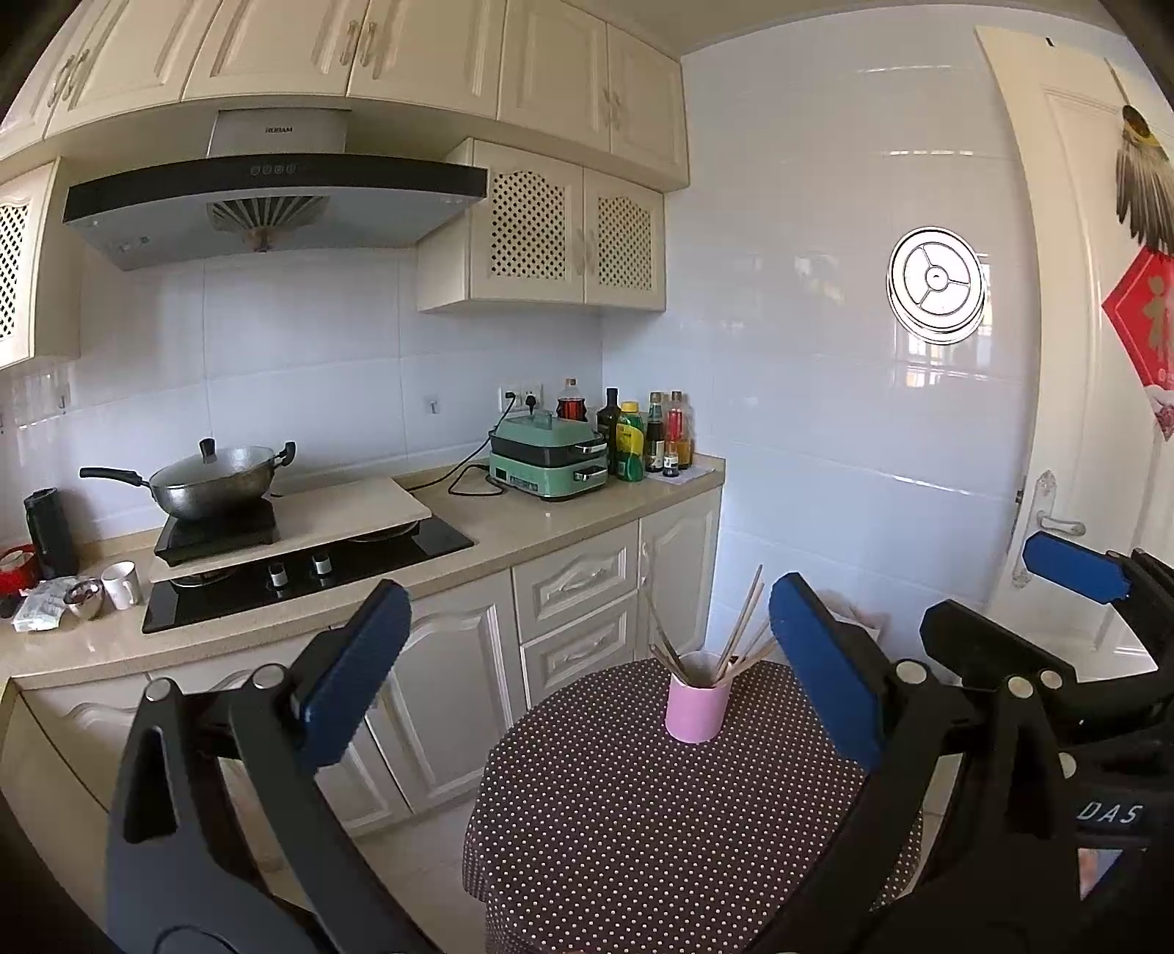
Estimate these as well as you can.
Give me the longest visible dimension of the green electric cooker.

0.365m.

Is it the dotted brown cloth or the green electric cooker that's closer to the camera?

The dotted brown cloth.

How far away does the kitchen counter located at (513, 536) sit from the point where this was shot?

0.993m.

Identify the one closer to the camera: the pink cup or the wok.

The pink cup.

